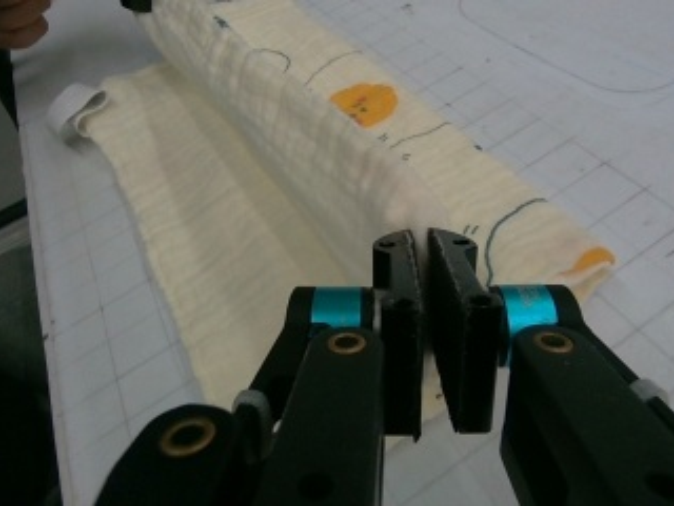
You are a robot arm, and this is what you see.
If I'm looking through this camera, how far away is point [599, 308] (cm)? 15 cm
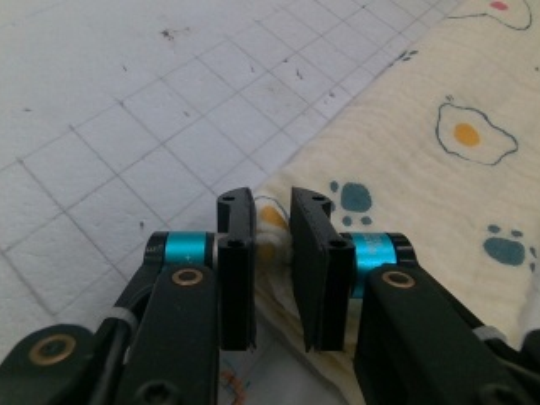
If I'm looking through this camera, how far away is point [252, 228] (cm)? 8 cm
